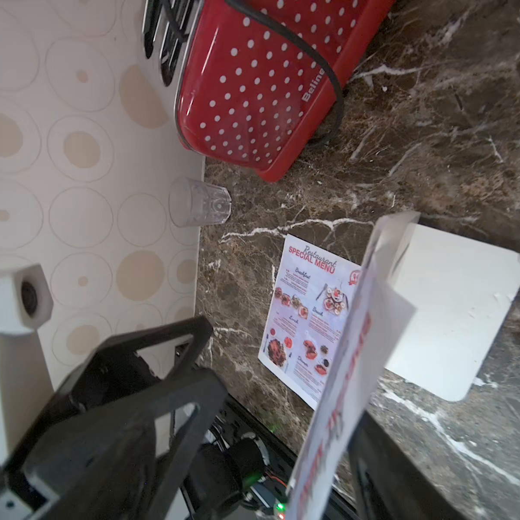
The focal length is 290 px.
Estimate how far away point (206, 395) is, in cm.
14.0
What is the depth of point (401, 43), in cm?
31.3
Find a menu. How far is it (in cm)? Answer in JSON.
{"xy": [317, 280], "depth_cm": 40.4}
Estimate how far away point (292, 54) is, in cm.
29.5
